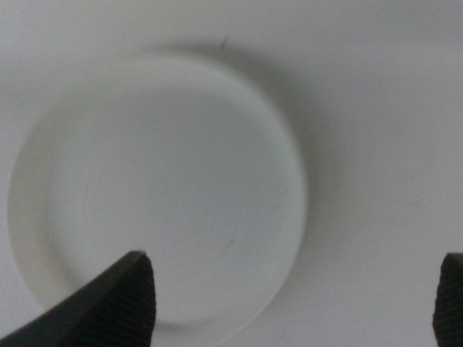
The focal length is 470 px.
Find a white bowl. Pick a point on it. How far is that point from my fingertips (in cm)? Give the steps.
Where the fingertips would meet: pixel (296, 284), depth ≈ 11.9 cm
White bowl: pixel (155, 198), depth ≈ 29.9 cm
Forward = object depth - fingertip depth = 29.9 - 11.9 = 18.0 cm
Right of the fingertips ≈ -8.0 cm
Down from the fingertips ≈ -0.7 cm
Distance = √(forward² + right² + down²) = √(18.0² + (-8.0)² + (-0.7)²) = 19.7 cm
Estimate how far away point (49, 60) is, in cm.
32.4
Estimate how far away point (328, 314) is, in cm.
27.8
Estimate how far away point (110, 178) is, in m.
0.305
